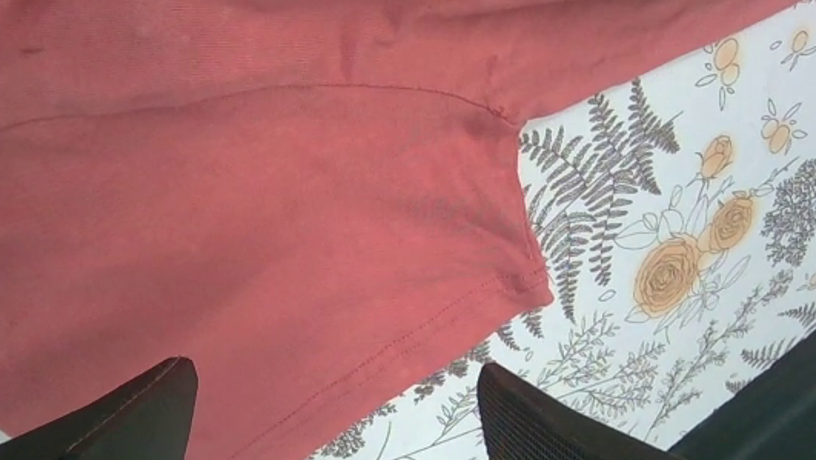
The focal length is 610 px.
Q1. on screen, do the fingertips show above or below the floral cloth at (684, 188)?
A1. below

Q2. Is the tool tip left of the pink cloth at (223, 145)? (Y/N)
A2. N

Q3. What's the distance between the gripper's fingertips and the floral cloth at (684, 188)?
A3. 20.8 centimetres

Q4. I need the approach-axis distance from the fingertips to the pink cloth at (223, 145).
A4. 7.5 centimetres

